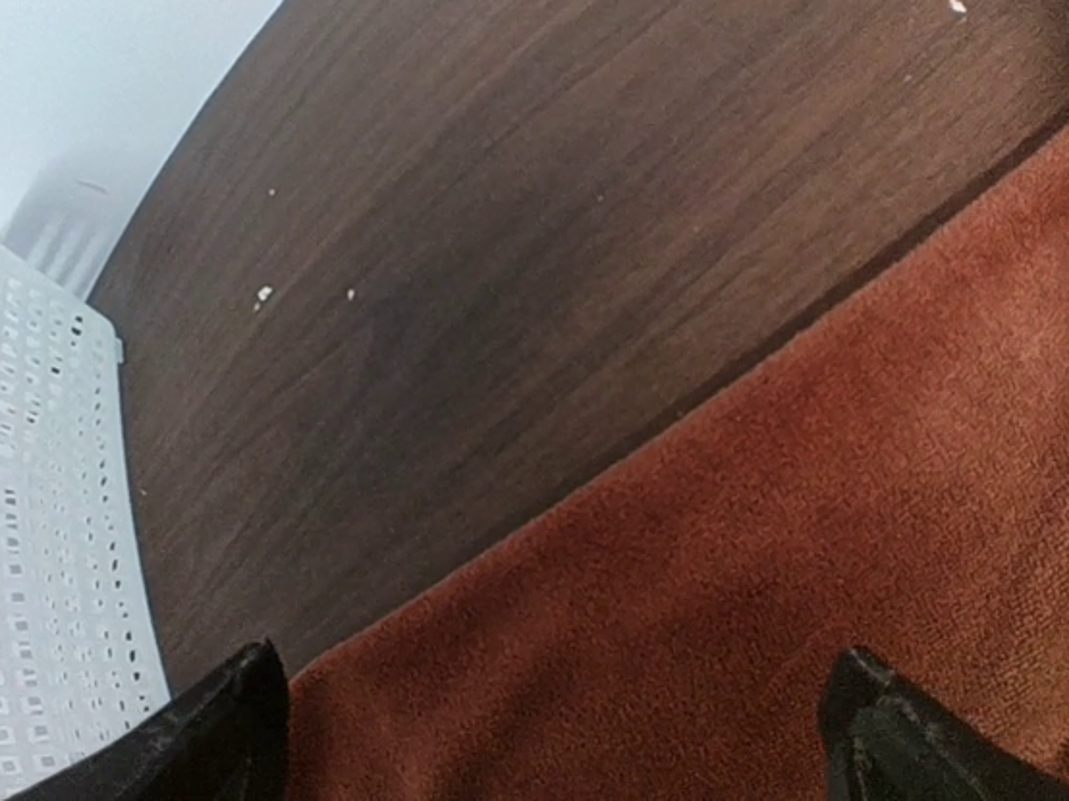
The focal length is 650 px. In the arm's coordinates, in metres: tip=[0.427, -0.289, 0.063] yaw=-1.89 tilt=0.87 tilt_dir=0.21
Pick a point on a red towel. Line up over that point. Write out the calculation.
Red towel: pixel (919, 487)
Going straight down, the gripper lands at: (657, 655)
Error right in the image ≈ 0.056 m
Error up in the image ≈ 0.031 m
Image right, in the arm's axes = (cos(yaw), sin(yaw)) = (cos(-1.89), sin(-1.89)) = (-0.314, -0.949)
Image up, in the arm's axes = (-sin(yaw), cos(yaw)) = (0.949, -0.314)
Move = error right × image right + error up × image up = 0.056 × (-0.314, -0.949) + 0.031 × (0.949, -0.314) = (0.012, -0.063) m
Goal = tip + move = (0.427, -0.289) + (0.012, -0.063) = (0.439, -0.352) m
Length of the move = √(0.012² + (-0.063)²) = 0.064 m
Lined up already (within 0.02 m)? 0.064 ≥ 0.02, so no
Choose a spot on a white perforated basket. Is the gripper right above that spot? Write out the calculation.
White perforated basket: pixel (35, 657)
Going straight down, the gripper lands at: (657, 655)
Error right in the image ≈ -0.205 m
Error up in the image ≈ -0.033 m
Image right, in the arm's axes = (cos(yaw), sin(yaw)) = (cos(-1.89), sin(-1.89)) = (-0.314, -0.949)
Image up, in the arm's axes = (-sin(yaw), cos(yaw)) = (0.949, -0.314)
Move = error right × image right + error up × image up = -0.205 × (-0.314, -0.949) + (-0.033) × (0.949, -0.314) = (0.033, 0.205) m
Goal = tip + move = (0.427, -0.289) + (0.033, 0.205) = (0.460, -0.084) m
Length of the move = √(0.033² + 0.205²) = 0.208 m
Lined up (within 0.02 m)? 0.208 ≥ 0.02, so no
